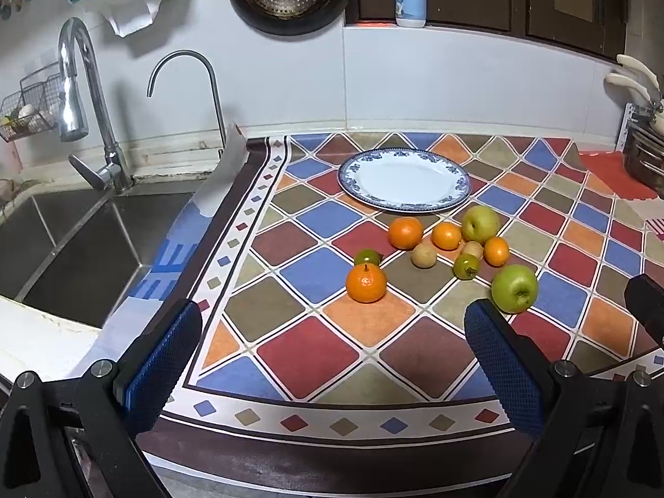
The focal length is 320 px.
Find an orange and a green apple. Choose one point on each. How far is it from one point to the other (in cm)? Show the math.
Orange: pixel (367, 280), depth ≈ 29.7 cm
Green apple: pixel (514, 289), depth ≈ 26.0 cm
Gap across the image ≈ 13.9 cm
Depth gap = 29.7 - 26.0 = 3.7 cm
Straight-line distance = √(gap across the image² + depth gap²) = √(13.9² + 3.7²) = 14.4 cm
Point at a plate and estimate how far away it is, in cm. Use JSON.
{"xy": [393, 179], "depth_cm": 51.9}
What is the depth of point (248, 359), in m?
0.255
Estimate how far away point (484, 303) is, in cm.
9.8
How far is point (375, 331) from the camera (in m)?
0.279
